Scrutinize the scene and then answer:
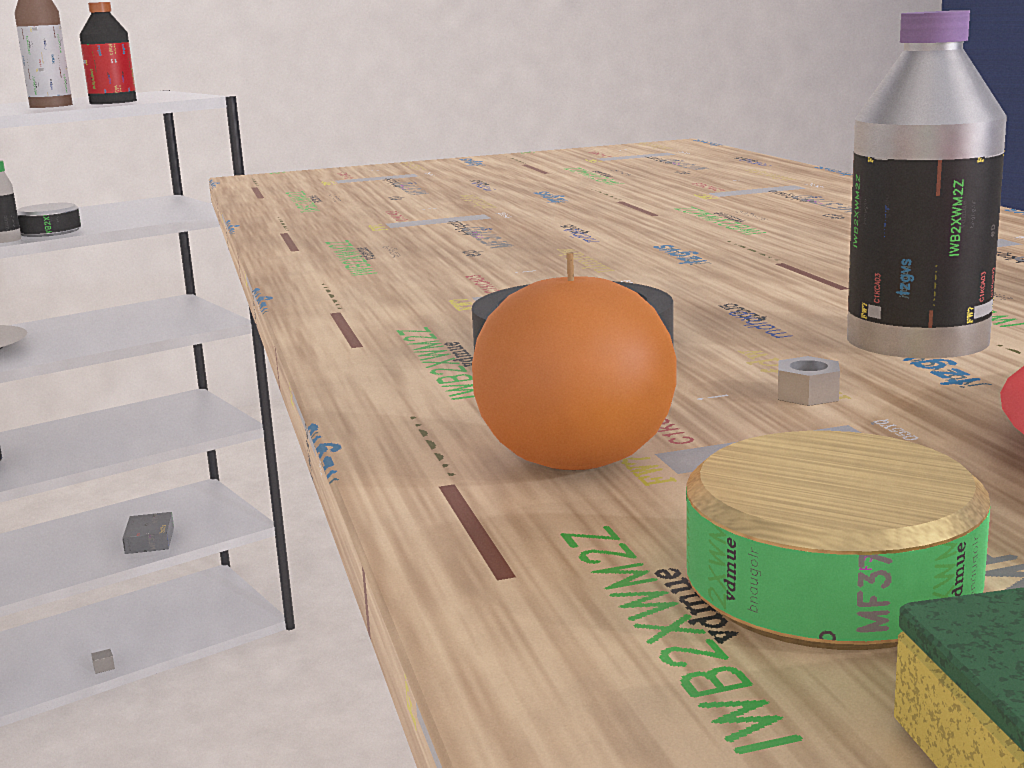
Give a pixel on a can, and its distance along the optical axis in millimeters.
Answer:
(832,535), 319 millimeters

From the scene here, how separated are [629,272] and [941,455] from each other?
0.435 metres

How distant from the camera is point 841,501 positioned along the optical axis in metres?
0.337

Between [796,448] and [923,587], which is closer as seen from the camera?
[923,587]

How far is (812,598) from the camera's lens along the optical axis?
322 mm

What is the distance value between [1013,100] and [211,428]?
11.015 feet

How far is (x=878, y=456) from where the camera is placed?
1.205 feet

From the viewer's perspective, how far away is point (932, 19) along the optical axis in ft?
1.808

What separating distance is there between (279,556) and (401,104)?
1.623 metres

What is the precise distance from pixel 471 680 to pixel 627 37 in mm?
3485

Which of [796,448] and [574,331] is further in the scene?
[574,331]

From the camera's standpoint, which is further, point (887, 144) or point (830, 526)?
point (887, 144)

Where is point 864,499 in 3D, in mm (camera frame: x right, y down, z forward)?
(97, 32, 337)

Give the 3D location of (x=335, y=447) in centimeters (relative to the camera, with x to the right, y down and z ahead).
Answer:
(-7.2, 2.6, 49.9)

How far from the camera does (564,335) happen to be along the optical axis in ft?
1.399

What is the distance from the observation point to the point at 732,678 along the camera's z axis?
31.8cm

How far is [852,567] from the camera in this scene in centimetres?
31.7

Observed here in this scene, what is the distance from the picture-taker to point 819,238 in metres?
0.864
